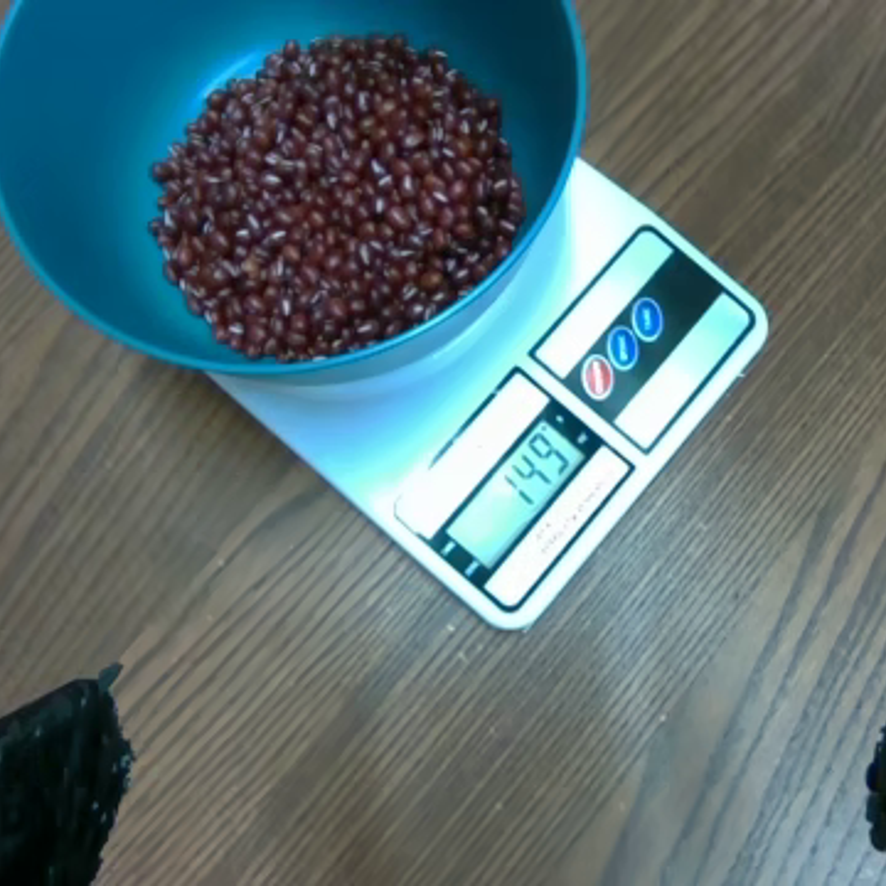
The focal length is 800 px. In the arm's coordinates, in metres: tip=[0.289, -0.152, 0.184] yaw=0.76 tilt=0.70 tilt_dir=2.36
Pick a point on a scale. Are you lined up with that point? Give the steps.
Scale: pixel (353, 461)
Where the gripper would land if it went straight down: (526, 674)
Gap right in the picture ≈ -0.061 m
Gap up in the picture ≈ 0.071 m
Picture right, in the arm's axes = (cos(yaw), sin(yaw)) = (cos(0.76), sin(0.76)) = (0.725, 0.689)
Picture up, in the arm's axes = (-sin(yaw), cos(yaw)) = (-0.689, 0.725)
Move = gap right × picture right + gap up × picture up = -0.061 × (0.725, 0.689) + 0.071 × (-0.689, 0.725) = (-0.093, 0.009) m
Target = tip + move = (0.289, -0.152) + (-0.093, 0.009) = (0.196, -0.143) m
Distance to move = √((-0.093)² + 0.009²) = 0.093 m
Lined up (within 0.02 m)? 0.093 ≥ 0.02, so no
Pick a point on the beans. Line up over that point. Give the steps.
Beans: pixel (343, 193)
Where the gripper would land if it went straight down: (526, 674)
Gap right in the picture ≈ -0.060 m
Gap up in the picture ≈ 0.153 m
Picture right, in the arm's axes = (cos(yaw), sin(yaw)) = (cos(0.76), sin(0.76)) = (0.725, 0.689)
Picture up, in the arm's axes = (-sin(yaw), cos(yaw)) = (-0.689, 0.725)
Move = gap right × picture right + gap up × picture up = -0.060 × (0.725, 0.689) + 0.153 × (-0.689, 0.725) = (-0.149, 0.070) m
Target = tip + move = (0.289, -0.152) + (-0.149, 0.070) = (0.140, -0.082) m
Distance to move = √((-0.149)² + 0.070²) = 0.165 m
Lined up before the move (within 0.02 m)? 0.165 ≥ 0.02, so no
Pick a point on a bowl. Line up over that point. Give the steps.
Bowl: pixel (47, 148)
Where the gripper would land if it went straight down: (526, 674)
Gap right in the picture ≈ -0.142 m
Gap up in the picture ≈ 0.152 m
Picture right, in the arm's axes = (cos(yaw), sin(yaw)) = (cos(0.76), sin(0.76)) = (0.725, 0.689)
Picture up, in the arm's axes = (-sin(yaw), cos(yaw)) = (-0.689, 0.725)
Move = gap right × picture right + gap up × picture up = -0.142 × (0.725, 0.689) + 0.152 × (-0.689, 0.725) = (-0.208, 0.012) m
Target = tip + move = (0.289, -0.152) + (-0.208, 0.012) = (0.081, -0.140) m
Distance to move = √((-0.208)² + 0.012²) = 0.208 m
Lined up before the move (within 0.02 m)? 0.208 ≥ 0.02, so no
